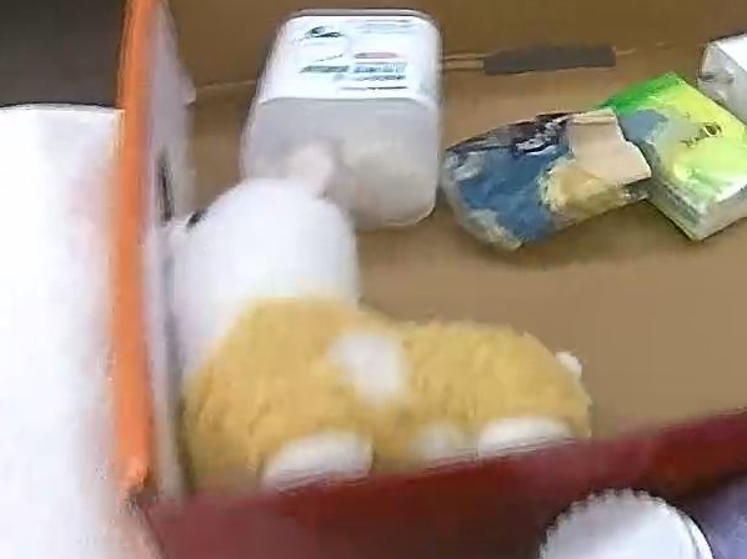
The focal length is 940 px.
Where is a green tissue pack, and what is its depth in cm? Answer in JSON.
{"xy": [703, 156], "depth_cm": 32.1}
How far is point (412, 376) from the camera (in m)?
0.216
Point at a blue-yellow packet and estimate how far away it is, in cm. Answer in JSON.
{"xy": [535, 175], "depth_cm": 30.6}
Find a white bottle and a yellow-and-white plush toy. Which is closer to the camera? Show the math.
White bottle: pixel (347, 106), depth ≈ 29.2 cm
Yellow-and-white plush toy: pixel (347, 368), depth ≈ 21.1 cm
Comparison: 21.1 < 29.2
Answer: yellow-and-white plush toy
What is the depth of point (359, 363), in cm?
21.2
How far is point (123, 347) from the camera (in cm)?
19.6
